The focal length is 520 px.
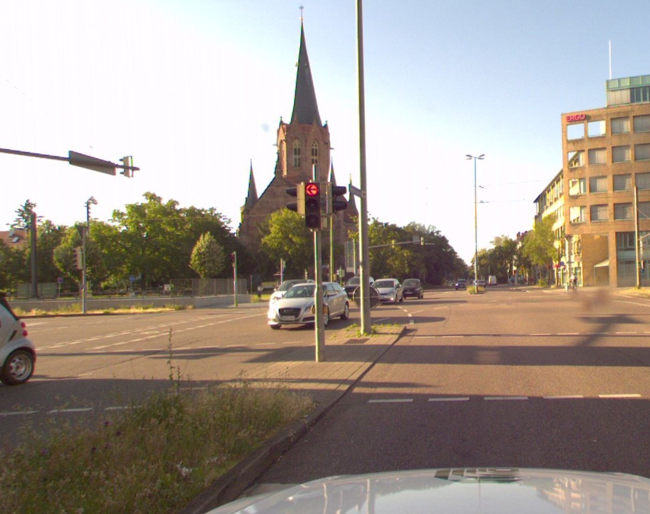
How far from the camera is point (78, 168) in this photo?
2208 cm

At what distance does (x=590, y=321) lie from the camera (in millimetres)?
13512

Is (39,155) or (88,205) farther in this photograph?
(88,205)

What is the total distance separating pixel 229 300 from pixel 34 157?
19.9 meters

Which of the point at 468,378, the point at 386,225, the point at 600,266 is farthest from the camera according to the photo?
the point at 386,225

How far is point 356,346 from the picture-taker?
11.2 meters

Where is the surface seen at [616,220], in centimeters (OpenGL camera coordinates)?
(3522, 455, -5618)

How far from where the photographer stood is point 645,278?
54.7m

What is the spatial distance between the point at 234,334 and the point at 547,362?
11.0 m

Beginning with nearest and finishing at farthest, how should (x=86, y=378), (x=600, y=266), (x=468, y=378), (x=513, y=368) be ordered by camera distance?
(x=468, y=378) → (x=513, y=368) → (x=86, y=378) → (x=600, y=266)

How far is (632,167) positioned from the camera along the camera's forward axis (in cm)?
5526

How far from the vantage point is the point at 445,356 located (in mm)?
9230

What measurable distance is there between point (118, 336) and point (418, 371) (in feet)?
44.5

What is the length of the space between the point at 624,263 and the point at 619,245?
10.0 ft

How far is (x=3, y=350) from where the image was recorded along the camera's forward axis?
1005 centimetres

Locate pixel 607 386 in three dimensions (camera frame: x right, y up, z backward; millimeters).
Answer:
(3659, -1684, -5996)

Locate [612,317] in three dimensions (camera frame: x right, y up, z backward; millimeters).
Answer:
(9027, -1871, -14557)

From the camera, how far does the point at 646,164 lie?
54.4 metres

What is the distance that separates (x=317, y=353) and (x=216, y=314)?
17.5m

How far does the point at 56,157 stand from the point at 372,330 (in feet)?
44.6

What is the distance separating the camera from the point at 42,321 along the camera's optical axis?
423 inches

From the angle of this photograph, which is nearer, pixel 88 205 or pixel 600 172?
pixel 600 172

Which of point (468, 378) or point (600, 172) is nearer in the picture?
point (468, 378)
